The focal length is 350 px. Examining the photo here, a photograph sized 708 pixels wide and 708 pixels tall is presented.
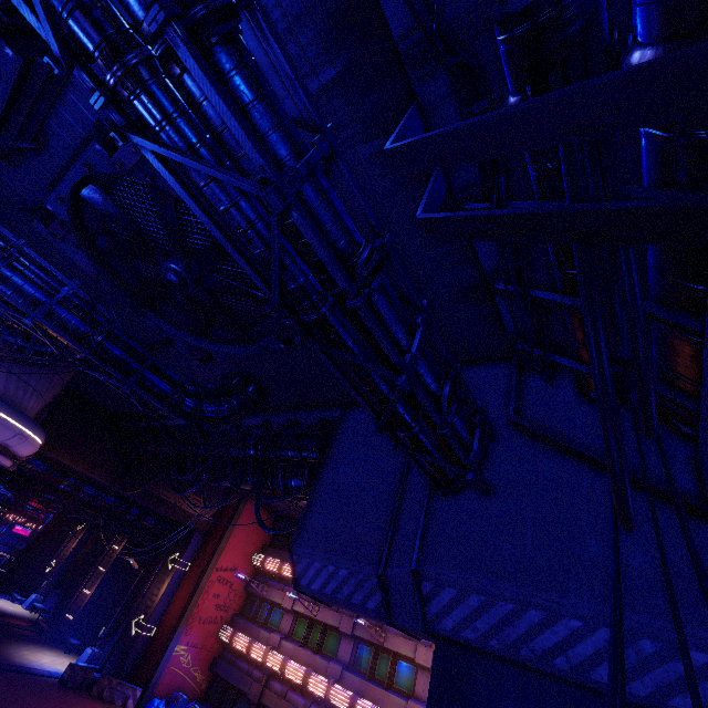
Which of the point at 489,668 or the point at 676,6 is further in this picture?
the point at 489,668

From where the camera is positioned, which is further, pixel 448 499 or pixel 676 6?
pixel 448 499

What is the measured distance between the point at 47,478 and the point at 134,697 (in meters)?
13.7

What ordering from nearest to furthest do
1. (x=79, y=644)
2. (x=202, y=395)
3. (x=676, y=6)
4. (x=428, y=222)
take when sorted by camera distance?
(x=676, y=6)
(x=428, y=222)
(x=202, y=395)
(x=79, y=644)

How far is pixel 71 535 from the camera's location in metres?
35.6

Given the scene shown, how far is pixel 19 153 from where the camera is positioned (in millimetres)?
7973

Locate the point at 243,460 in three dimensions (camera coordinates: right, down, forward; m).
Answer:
(-5.13, 4.97, 16.48)

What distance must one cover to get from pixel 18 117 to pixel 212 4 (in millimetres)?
5960

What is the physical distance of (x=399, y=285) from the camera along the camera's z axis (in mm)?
7410

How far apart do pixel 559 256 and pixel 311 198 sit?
3.36 m

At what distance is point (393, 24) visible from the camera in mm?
4070

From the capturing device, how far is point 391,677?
61.3ft

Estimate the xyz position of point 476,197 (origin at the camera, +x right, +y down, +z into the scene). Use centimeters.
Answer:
(178, -228, 515)

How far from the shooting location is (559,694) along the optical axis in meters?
4.87

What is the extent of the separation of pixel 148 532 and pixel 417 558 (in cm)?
2937

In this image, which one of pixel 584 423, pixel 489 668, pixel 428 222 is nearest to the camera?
pixel 428 222

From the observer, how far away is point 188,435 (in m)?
19.6

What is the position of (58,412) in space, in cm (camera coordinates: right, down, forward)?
(-1722, 338, 2059)

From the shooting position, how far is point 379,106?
5066 millimetres

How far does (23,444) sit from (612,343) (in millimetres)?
19093

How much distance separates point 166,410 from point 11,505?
54360 mm

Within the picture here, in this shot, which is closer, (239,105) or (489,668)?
(239,105)

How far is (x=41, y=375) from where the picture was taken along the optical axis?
14547 millimetres
